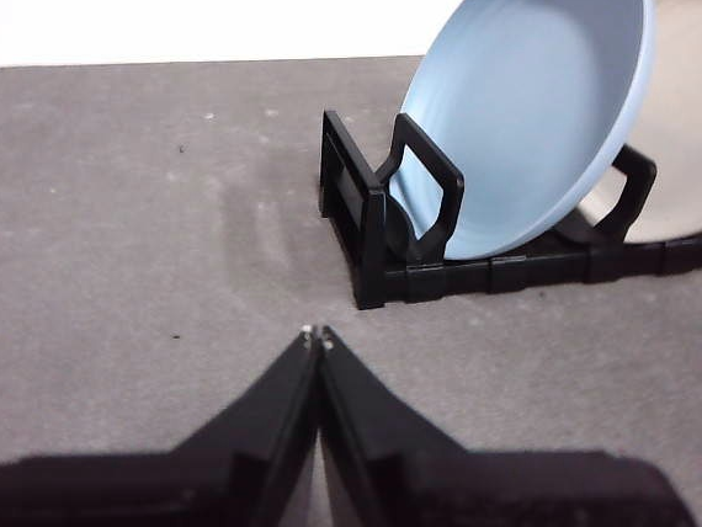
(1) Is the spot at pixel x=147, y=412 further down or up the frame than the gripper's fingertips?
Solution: down
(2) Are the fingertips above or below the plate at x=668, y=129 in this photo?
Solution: below
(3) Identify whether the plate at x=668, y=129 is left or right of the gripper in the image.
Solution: right
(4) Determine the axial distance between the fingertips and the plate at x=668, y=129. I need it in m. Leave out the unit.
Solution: 0.254
